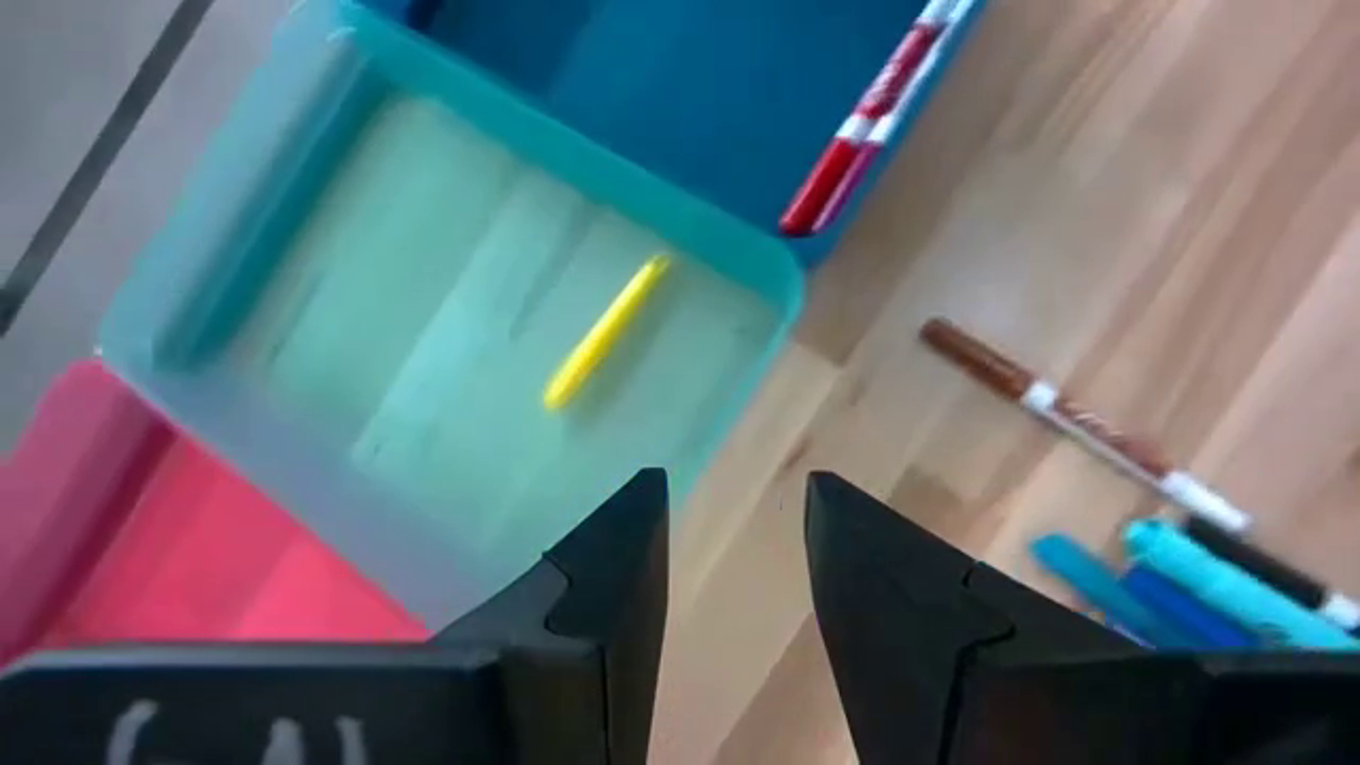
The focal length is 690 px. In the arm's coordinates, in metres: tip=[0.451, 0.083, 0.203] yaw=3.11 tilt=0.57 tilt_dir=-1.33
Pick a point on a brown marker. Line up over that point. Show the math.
Brown marker: at (1057, 400)
Where the gripper would land: (787, 520)
Gap right in the picture ≈ 0.109 m
Gap up in the picture ≈ 0.046 m
Picture right, in the arm's axes = (cos(yaw), sin(yaw)) = (cos(3.11), sin(3.11)) = (-1.000, 0.032)
Picture up, in the arm's axes = (-sin(yaw), cos(yaw)) = (-0.032, -1.000)
Move = gap right × picture right + gap up × picture up = 0.109 × (-1.000, 0.032) + 0.046 × (-0.032, -1.000) = (-0.110, -0.043) m
New position = tip + move = (0.451, 0.083) + (-0.110, -0.043) = (0.341, 0.040) m
Distance to move = √((-0.110)² + (-0.043)²) = 0.118 m
Lined up to begin with (within 0.02 m)? 0.118 ≥ 0.02, so no
